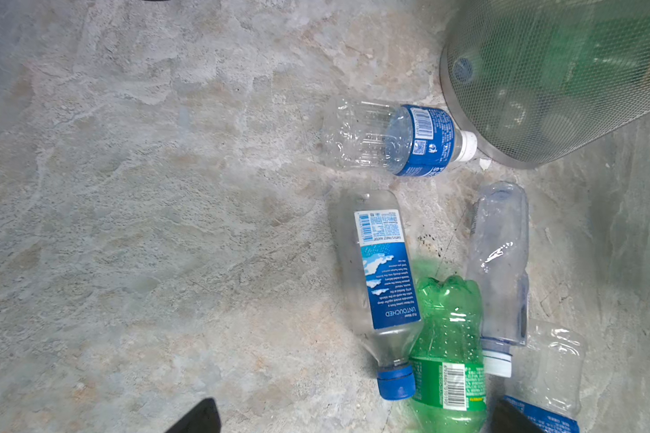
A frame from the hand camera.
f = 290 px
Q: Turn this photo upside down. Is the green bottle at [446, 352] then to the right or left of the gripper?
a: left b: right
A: a
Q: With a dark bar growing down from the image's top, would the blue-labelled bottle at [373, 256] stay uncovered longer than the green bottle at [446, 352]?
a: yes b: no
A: b
